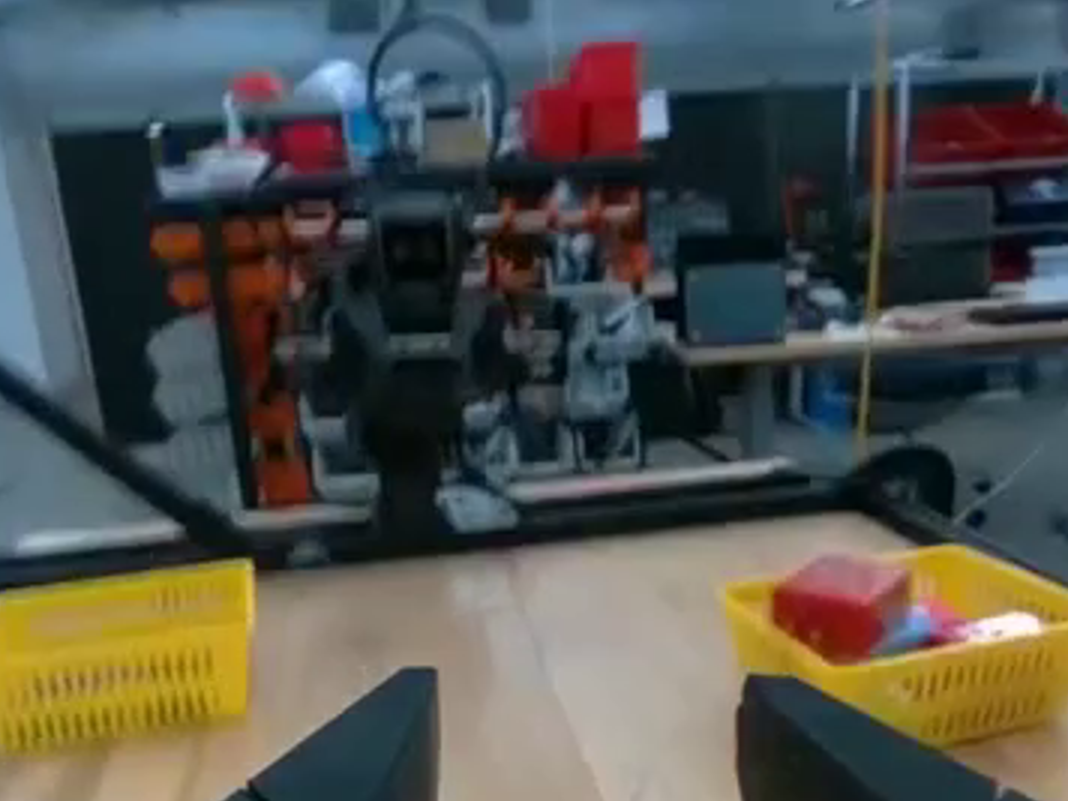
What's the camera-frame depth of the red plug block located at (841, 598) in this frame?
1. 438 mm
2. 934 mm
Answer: 1. 438 mm
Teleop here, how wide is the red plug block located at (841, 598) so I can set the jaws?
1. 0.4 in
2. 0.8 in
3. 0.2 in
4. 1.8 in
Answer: 4. 1.8 in
